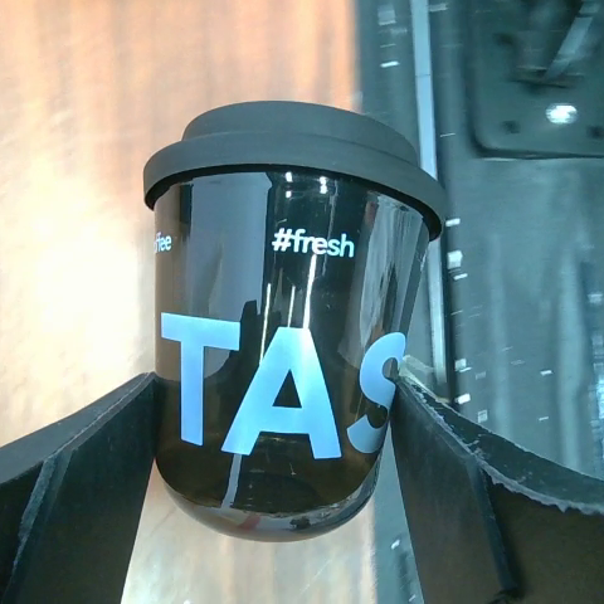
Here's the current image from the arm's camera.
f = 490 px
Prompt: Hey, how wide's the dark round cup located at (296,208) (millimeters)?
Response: Somewhere near 66 millimeters.

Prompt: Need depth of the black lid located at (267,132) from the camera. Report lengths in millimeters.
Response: Close to 104 millimeters.

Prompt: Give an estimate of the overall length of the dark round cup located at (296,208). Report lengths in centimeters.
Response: Around 10.4 centimeters, longest side.

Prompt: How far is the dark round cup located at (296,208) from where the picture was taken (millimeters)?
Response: That's 106 millimeters.

